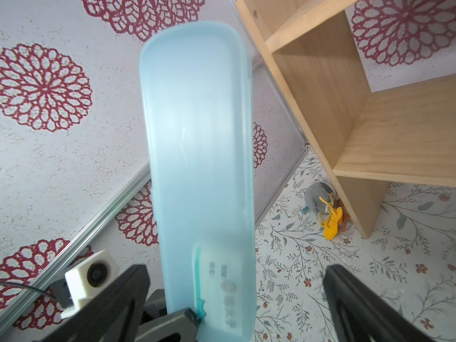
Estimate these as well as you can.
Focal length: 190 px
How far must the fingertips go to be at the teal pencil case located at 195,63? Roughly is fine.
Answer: approx 12 cm
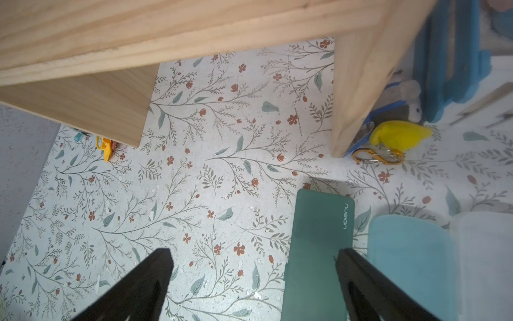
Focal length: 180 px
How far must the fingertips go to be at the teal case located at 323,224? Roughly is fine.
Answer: approx 15 cm
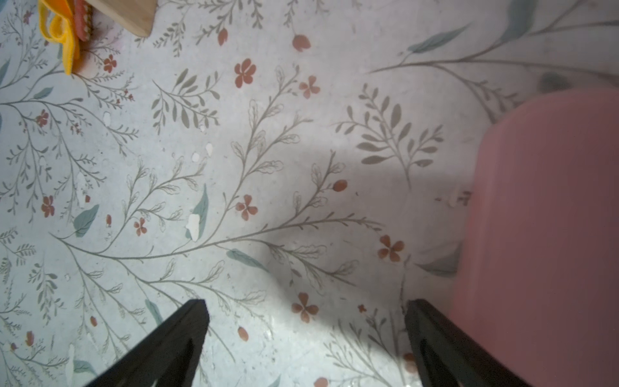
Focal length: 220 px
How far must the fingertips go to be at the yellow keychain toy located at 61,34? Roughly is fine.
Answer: approx 28 cm
